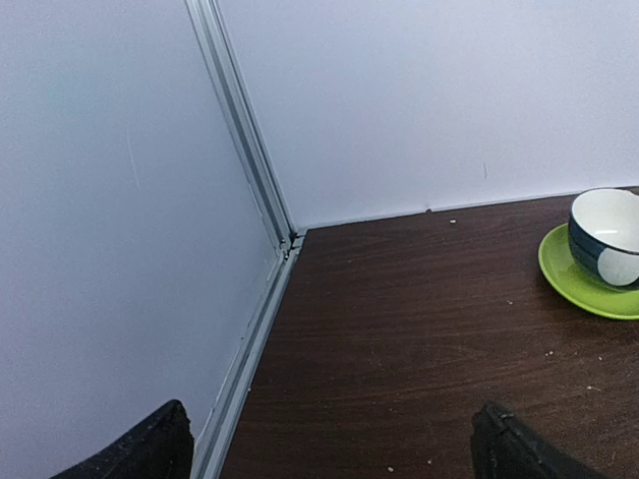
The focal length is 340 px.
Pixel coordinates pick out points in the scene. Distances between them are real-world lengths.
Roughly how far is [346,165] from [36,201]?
0.388 meters

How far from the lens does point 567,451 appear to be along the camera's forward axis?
0.496ft

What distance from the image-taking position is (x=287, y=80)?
42.9cm

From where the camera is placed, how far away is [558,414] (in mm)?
175

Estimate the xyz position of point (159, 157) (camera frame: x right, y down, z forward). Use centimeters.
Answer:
(-15.3, -7.9, 29.6)

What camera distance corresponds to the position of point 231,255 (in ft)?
1.314

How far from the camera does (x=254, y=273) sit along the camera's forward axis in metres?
0.448

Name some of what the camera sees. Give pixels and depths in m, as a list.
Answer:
- green saucer [572,282]: 0.253 m

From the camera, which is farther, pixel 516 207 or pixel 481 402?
pixel 516 207

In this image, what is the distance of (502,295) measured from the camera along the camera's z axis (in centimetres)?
28.9

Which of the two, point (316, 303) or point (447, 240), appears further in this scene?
point (447, 240)

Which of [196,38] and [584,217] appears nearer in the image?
[584,217]

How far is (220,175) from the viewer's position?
39.9 cm

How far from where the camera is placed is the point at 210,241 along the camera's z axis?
361 millimetres

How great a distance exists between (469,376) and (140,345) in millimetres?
258

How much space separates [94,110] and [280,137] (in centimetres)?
28.6

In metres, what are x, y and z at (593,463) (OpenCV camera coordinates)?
(0.174, 0.141, 0.135)
